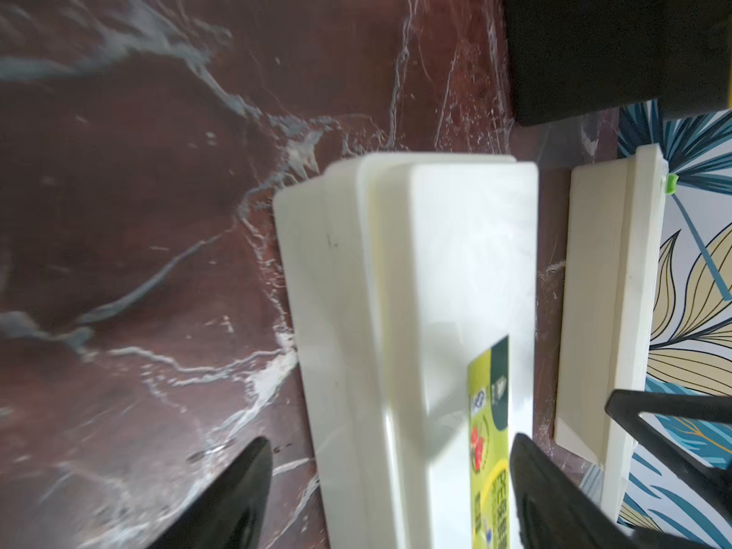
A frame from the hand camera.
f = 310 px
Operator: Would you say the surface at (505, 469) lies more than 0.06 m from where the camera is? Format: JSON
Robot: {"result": true}
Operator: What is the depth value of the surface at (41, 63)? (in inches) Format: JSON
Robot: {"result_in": 4.0}
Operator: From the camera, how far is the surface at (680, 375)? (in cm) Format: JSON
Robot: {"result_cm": 48.7}
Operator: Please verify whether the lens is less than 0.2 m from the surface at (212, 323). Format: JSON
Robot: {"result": true}
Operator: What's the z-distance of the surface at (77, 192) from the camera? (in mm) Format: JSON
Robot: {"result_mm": 110}
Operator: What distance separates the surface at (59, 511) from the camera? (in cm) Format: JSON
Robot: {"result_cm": 11.6}
